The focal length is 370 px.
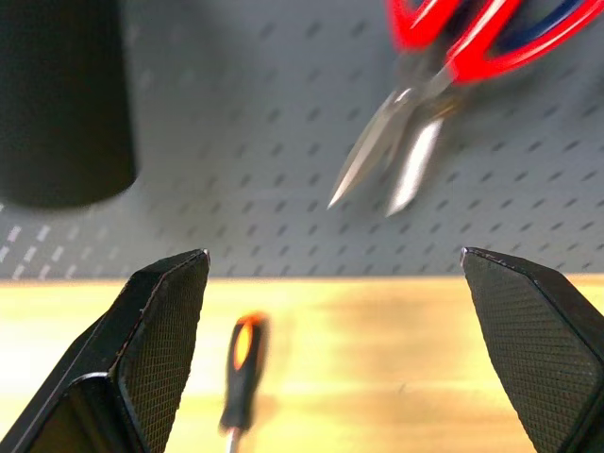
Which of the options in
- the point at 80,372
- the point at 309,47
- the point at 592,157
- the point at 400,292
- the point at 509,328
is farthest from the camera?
the point at 400,292

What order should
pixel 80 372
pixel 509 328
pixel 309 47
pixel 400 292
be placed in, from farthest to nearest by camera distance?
1. pixel 400 292
2. pixel 309 47
3. pixel 509 328
4. pixel 80 372

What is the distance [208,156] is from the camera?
26.3 cm

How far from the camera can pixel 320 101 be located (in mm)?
231

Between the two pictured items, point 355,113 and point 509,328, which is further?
point 355,113

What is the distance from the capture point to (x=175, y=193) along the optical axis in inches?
11.42

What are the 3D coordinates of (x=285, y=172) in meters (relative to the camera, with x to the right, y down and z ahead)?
(-0.011, -0.041, 0.272)

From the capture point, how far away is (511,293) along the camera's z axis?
8.0 cm

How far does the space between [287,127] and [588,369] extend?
21.4cm

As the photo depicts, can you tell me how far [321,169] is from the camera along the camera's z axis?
26.9cm

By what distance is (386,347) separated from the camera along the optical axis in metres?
0.286

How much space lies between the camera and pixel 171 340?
7.4 centimetres

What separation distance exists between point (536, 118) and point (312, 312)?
212mm

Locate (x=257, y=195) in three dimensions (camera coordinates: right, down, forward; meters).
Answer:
(-0.034, -0.026, 0.290)

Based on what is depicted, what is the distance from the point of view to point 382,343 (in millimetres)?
289

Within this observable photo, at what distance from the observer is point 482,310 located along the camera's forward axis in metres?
0.094

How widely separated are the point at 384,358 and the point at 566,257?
196 mm

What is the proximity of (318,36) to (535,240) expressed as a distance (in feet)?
0.823

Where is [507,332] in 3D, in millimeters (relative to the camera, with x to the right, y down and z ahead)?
(46, 23, 82)

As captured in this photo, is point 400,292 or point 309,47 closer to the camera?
point 309,47

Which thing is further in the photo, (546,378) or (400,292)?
(400,292)

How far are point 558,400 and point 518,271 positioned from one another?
0.025m

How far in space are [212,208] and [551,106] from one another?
246 mm
